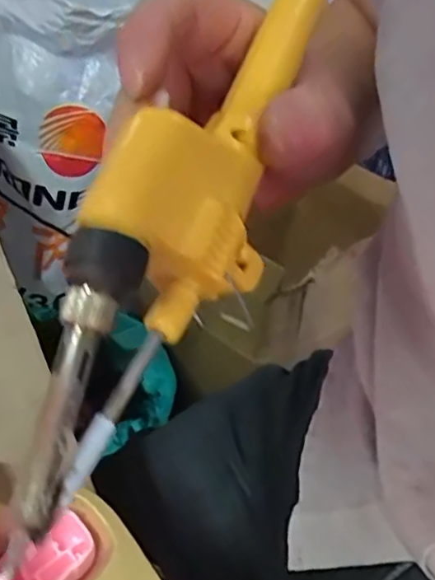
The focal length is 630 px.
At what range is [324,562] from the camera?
26.5 centimetres

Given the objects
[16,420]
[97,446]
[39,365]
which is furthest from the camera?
[39,365]

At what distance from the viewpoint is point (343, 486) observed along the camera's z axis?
0.273 meters

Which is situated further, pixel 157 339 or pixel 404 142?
pixel 404 142

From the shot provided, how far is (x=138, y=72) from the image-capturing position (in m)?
0.156

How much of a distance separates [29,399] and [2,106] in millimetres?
538

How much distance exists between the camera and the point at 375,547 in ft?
0.803

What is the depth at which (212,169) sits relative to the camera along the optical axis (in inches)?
6.40

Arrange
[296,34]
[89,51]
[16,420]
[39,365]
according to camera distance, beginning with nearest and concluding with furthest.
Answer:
1. [296,34]
2. [16,420]
3. [39,365]
4. [89,51]

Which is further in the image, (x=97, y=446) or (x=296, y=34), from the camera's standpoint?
(x=296, y=34)

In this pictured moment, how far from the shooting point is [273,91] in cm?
18.3

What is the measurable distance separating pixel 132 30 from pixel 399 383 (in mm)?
159

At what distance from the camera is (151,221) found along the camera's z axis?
0.494 ft

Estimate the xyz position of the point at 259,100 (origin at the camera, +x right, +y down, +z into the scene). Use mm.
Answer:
(12, -55, 183)

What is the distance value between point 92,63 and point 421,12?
556mm

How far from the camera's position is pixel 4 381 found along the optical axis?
298mm

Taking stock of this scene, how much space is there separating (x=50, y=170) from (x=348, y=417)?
56.7 cm

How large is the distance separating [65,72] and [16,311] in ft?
1.500

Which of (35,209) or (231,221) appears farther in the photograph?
(35,209)

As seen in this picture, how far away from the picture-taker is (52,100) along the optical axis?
72.8 cm

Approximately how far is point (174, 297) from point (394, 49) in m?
0.136

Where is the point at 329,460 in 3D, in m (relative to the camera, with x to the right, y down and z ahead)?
(0.051, 0.078, 0.290)

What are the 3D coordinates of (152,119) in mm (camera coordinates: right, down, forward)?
(-16, -42, 154)
